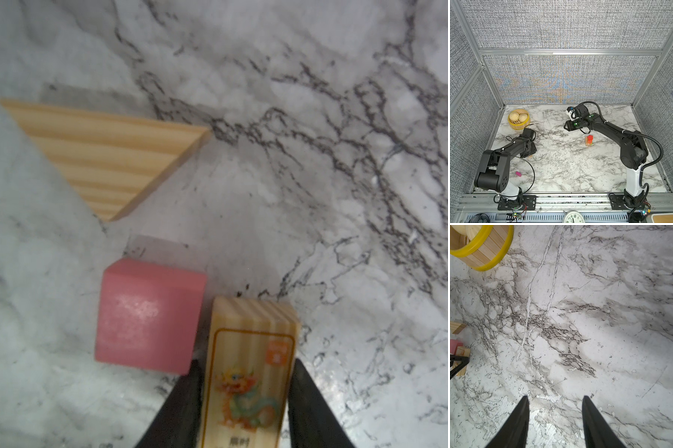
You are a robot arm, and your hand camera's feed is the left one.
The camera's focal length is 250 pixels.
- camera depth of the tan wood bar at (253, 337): 79 mm.
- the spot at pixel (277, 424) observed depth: 61 mm.
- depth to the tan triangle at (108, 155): 73 mm.
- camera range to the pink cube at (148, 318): 80 mm.
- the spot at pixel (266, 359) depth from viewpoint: 80 mm.
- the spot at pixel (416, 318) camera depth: 91 mm.
